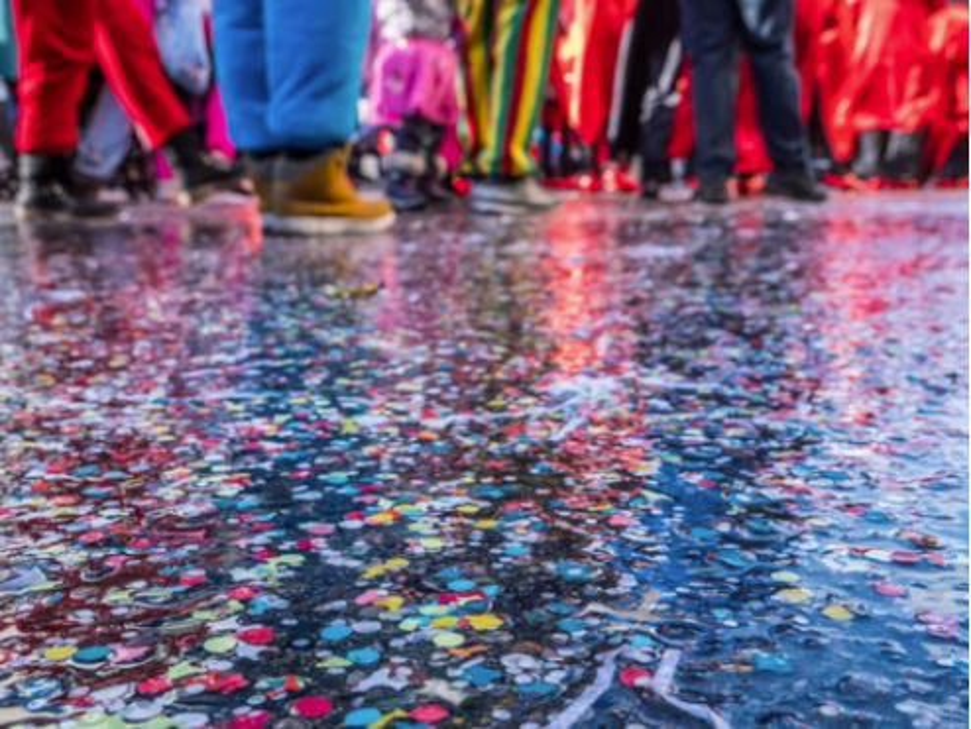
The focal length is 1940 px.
### Which is closer to where the photo was taken from, the shoe @ (323, 197) or the black boot @ (54, 193)? Format: JSON
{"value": "shoe"}

### How much distance separates the camera from the boot sole @ (325, 224), in meters? A rough figure will do. Format: JSON
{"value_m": 3.8}

